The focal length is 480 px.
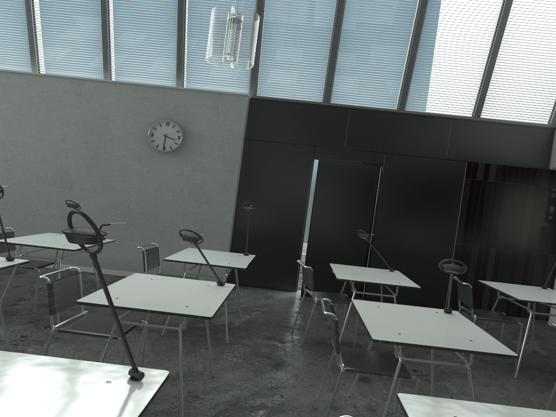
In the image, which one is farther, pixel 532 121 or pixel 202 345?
pixel 532 121

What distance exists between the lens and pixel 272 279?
6511 millimetres

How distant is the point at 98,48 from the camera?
641 centimetres

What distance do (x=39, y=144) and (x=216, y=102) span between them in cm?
240

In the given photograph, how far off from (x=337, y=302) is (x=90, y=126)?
13.4ft

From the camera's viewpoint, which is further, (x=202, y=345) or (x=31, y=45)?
(x=31, y=45)

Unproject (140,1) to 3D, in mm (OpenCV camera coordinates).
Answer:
(-1749, -2642, 6141)

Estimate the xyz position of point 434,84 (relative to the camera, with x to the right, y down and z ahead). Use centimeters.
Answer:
(204, -161, 626)

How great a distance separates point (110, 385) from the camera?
1.51 metres

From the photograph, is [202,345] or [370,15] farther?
[370,15]

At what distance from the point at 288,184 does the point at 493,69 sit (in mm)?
3003

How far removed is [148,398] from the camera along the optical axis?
1447mm

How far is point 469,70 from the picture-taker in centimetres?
617

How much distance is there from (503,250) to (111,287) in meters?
5.31

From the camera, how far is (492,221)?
634cm

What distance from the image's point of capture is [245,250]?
21.3 feet

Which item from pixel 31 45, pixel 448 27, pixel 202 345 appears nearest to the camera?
pixel 202 345

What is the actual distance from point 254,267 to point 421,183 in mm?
2490

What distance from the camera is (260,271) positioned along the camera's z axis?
6.51 m

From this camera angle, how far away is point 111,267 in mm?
6358

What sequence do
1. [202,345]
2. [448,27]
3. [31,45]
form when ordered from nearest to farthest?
[202,345] < [448,27] < [31,45]

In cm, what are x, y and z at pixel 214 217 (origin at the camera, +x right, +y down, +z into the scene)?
(-82, 12, 628)

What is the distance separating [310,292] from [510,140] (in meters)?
3.73
